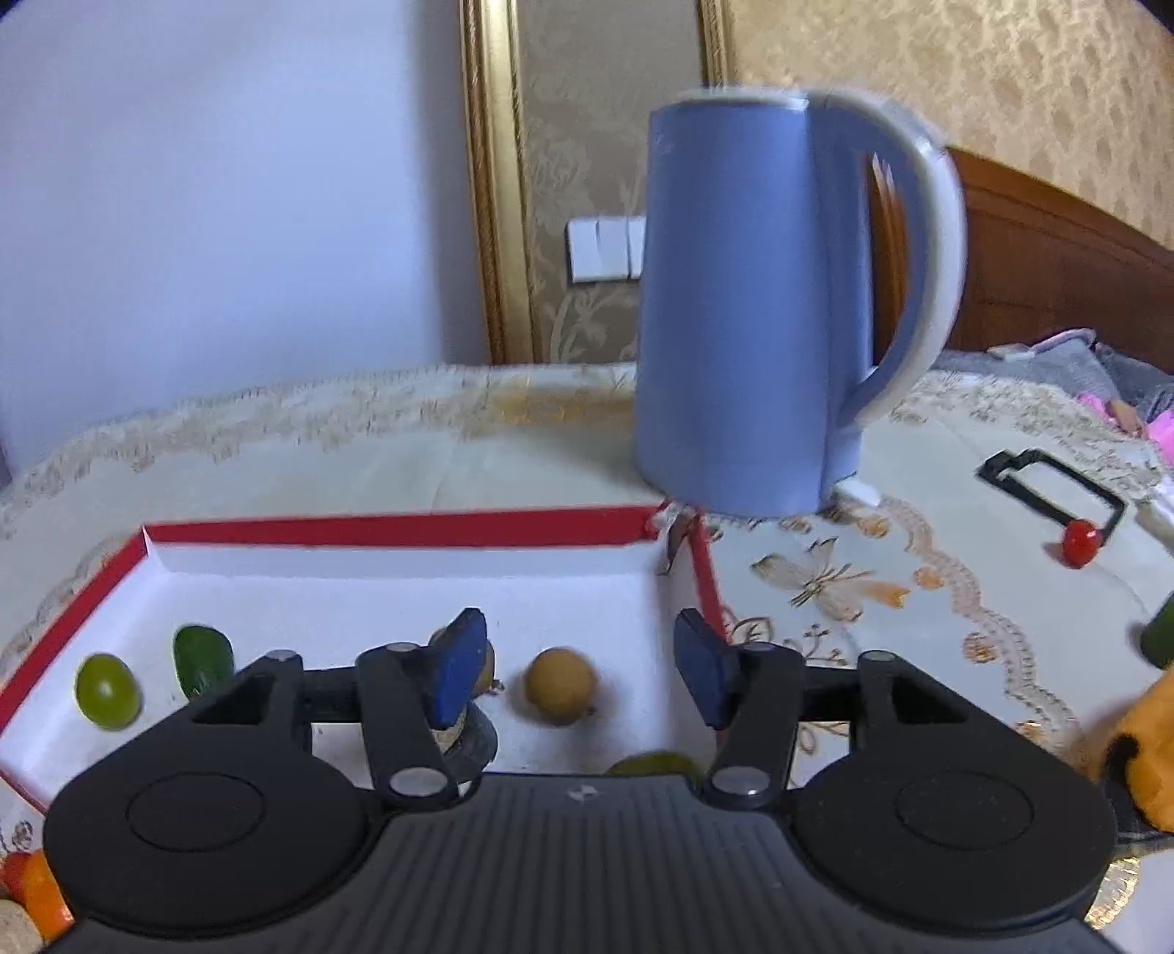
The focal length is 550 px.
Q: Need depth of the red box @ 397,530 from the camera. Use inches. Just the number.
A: 9.9
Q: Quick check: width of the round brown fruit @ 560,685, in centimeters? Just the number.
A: 2.8
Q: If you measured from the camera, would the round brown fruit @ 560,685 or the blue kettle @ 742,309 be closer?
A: round brown fruit
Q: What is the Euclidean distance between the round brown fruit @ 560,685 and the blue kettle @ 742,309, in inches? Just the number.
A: 7.5
